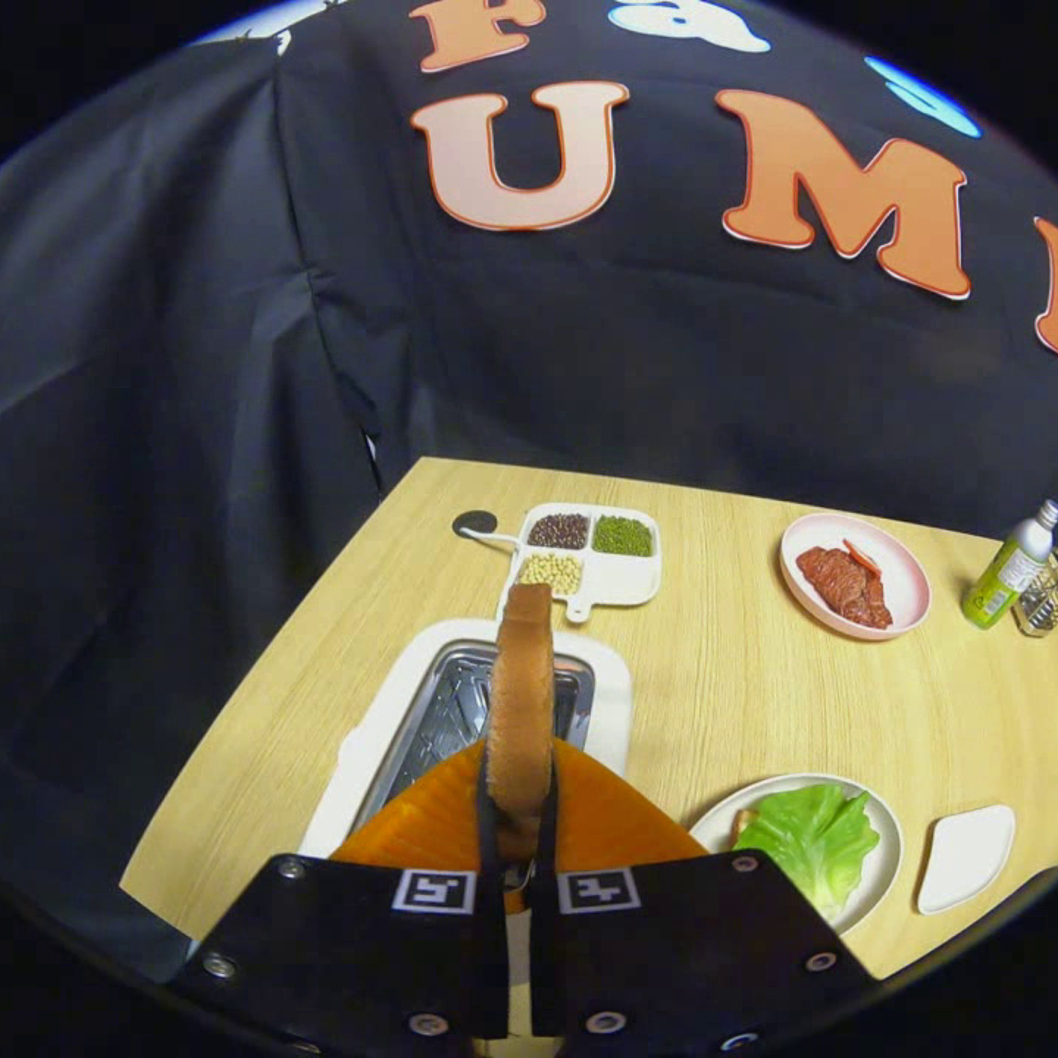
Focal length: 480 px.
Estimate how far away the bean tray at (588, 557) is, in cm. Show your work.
Physical span ~ 15.8 cm
Opposite edges: (515, 557), (661, 571)
Span in the image = sqrt((661 - 515)**2 + (571 - 557)**2) = 147 px
Distance = focal length * physical span / span in the image = 480 * 15.8 / 147 = 51.6 cm
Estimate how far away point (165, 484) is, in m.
0.590
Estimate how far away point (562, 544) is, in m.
0.534
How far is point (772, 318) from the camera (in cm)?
52.7
